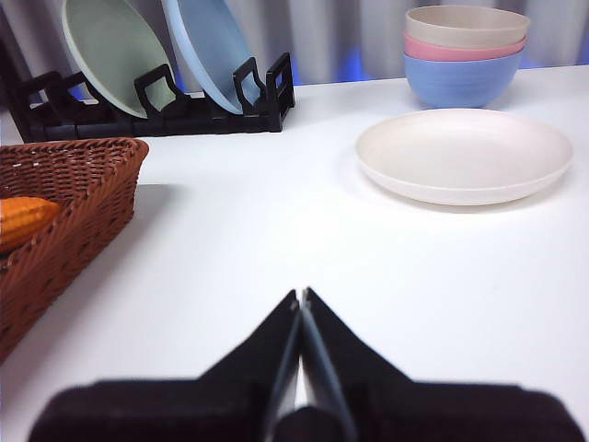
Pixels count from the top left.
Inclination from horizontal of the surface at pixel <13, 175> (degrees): 66 deg
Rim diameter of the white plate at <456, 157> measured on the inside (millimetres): 189 millimetres
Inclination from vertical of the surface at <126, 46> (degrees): 17 deg
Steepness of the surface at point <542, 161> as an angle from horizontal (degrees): 35 deg
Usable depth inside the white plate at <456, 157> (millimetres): 25 millimetres
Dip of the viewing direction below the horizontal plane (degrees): 32 deg
